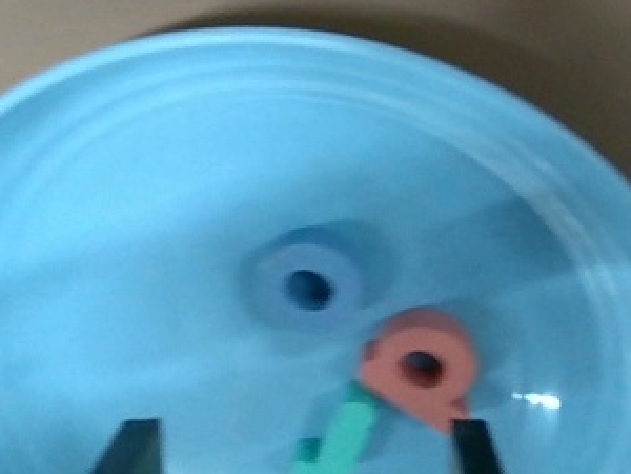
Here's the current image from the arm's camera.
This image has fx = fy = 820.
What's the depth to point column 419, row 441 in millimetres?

212 mm.

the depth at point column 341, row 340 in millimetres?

201 mm.

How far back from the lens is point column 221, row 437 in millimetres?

220 mm.

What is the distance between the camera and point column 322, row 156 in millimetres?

177 mm.

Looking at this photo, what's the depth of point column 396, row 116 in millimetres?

165 mm.

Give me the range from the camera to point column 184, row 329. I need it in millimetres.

206 mm.

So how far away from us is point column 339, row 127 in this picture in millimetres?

171 mm.

